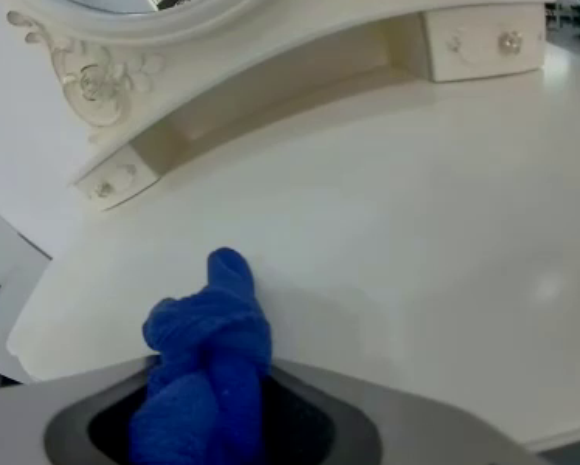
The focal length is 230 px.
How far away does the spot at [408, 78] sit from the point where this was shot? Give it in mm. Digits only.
252
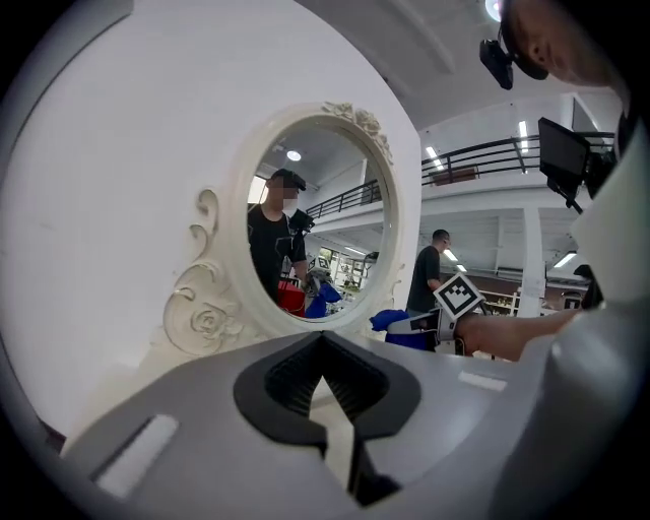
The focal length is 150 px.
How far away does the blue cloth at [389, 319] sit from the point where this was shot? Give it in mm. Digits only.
309
